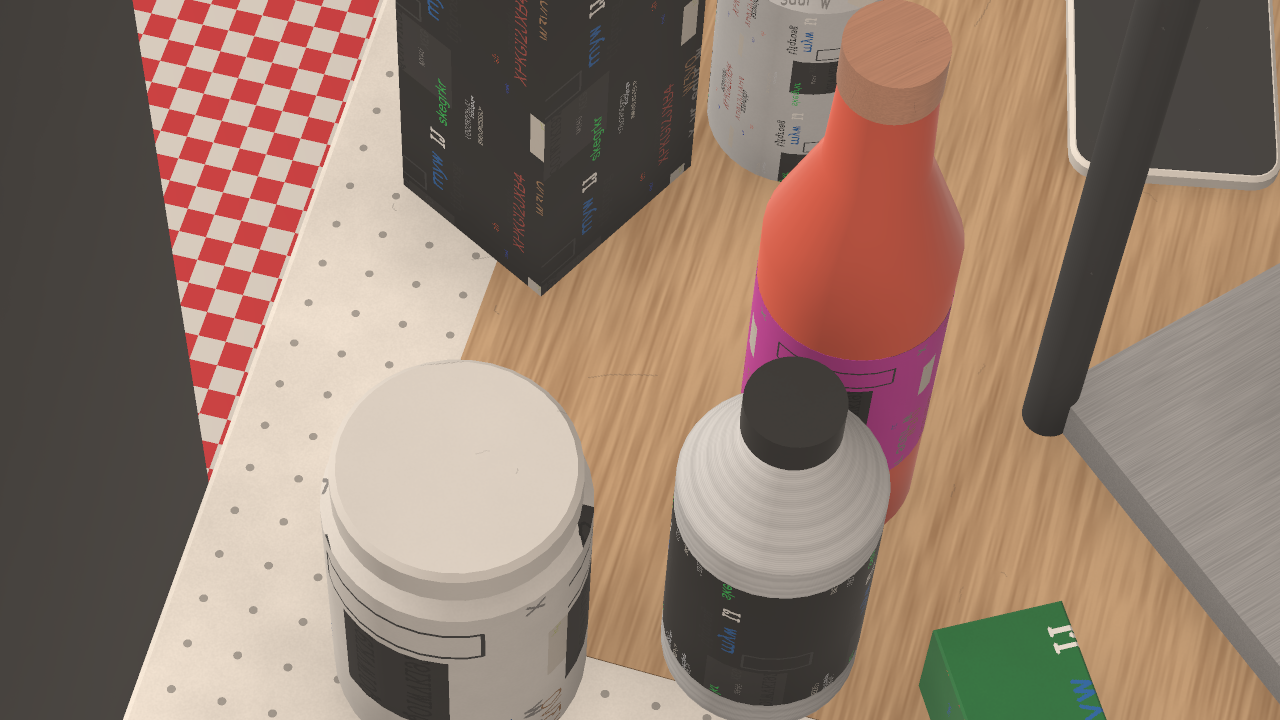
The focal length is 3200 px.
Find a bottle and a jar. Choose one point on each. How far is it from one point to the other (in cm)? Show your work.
Bottle: at (868, 235), depth ≈ 91.1 cm
Jar: at (458, 547), depth ≈ 90.2 cm
Difference in the image plane ≈ 14.6 cm
Depth difference = 91.1 - 90.2 = 0.9 cm
Straight-line distance = √(difference in the image plane² + depth difference²) = √(14.6² + 0.9²) = 14.6 cm
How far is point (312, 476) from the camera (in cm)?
105.4
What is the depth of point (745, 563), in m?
0.925
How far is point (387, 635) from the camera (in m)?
0.931
